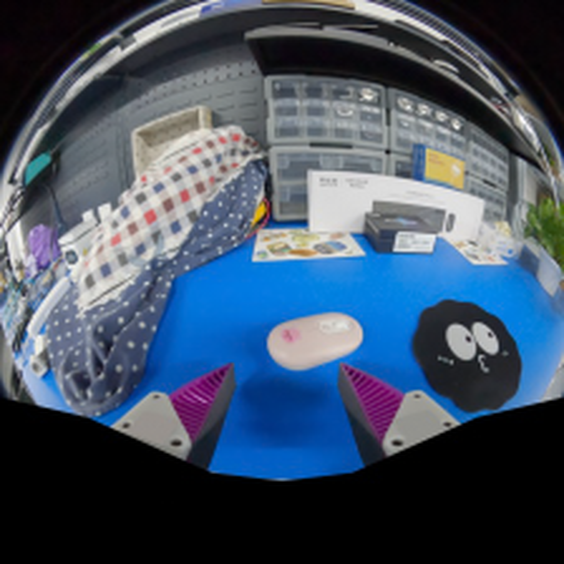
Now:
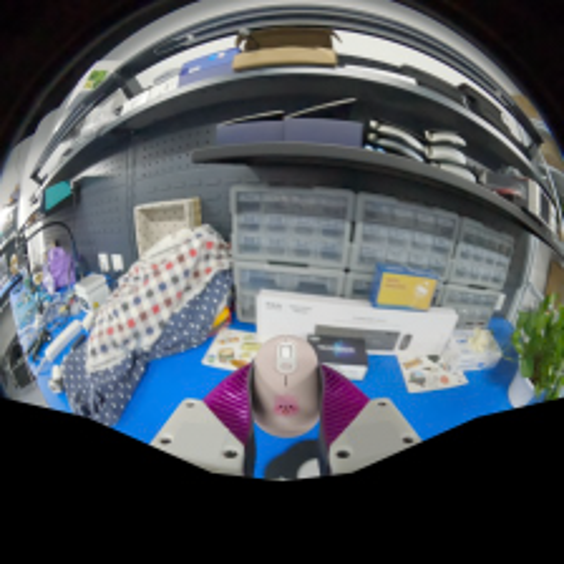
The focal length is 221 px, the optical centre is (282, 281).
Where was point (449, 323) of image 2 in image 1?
[479, 207]
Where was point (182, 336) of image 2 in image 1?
[220, 230]
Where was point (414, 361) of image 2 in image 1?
[460, 244]
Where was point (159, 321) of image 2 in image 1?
[190, 211]
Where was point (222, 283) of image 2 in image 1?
[258, 172]
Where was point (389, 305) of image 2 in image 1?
[434, 181]
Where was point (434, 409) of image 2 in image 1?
[498, 278]
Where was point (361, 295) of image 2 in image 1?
[403, 177]
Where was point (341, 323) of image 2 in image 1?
[396, 198]
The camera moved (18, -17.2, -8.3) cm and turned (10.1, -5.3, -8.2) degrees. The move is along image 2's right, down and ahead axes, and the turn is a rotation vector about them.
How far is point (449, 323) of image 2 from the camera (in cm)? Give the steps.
Match in image 1: (479, 207)
Lens distortion: too large to triangulate
Estimated depth: about 45.6 cm
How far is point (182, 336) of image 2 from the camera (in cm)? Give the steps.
Match in image 1: (220, 230)
Lens distortion: too large to triangulate
Estimated depth: about 49.7 cm
